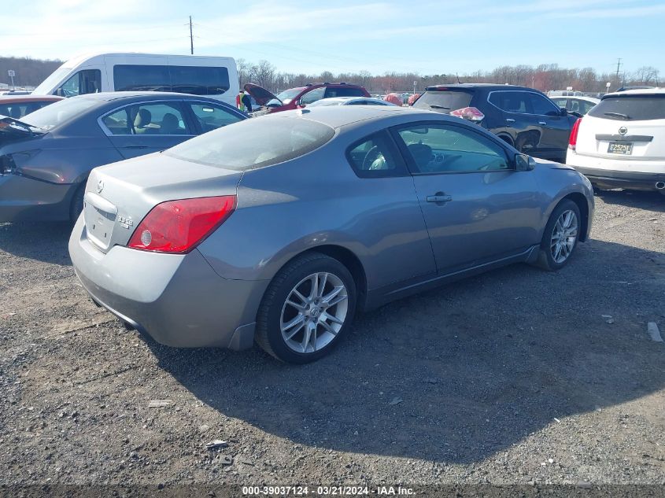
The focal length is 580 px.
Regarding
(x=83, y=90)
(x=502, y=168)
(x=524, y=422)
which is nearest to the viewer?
(x=524, y=422)

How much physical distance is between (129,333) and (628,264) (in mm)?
4601

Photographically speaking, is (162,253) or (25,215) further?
(25,215)

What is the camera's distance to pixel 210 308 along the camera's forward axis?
10.3ft

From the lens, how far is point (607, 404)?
10.7 feet

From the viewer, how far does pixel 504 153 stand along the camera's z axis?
4.88 metres

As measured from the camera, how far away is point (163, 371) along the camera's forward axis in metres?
3.54

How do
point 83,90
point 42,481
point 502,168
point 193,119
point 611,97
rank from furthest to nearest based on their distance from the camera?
1. point 83,90
2. point 611,97
3. point 193,119
4. point 502,168
5. point 42,481

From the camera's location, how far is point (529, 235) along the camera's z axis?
16.5 feet

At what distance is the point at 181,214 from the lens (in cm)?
313

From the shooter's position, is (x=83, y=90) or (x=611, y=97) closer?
(x=611, y=97)

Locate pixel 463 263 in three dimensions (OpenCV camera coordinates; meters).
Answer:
(1.01, 0.11, 4.51)

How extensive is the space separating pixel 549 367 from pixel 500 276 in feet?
5.63

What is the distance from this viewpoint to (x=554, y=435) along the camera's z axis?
9.71 feet

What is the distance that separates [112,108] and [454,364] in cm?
489

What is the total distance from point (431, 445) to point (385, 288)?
133cm

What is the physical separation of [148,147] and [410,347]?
13.9ft

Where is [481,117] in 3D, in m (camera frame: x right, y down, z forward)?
(2.61, -2.30, 10.20)

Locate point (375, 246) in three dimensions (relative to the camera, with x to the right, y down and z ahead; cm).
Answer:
(28, -2, 382)

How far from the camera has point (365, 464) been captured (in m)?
2.73

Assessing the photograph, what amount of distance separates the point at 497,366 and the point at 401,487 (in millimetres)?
1330

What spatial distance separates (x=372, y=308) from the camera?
13.2ft
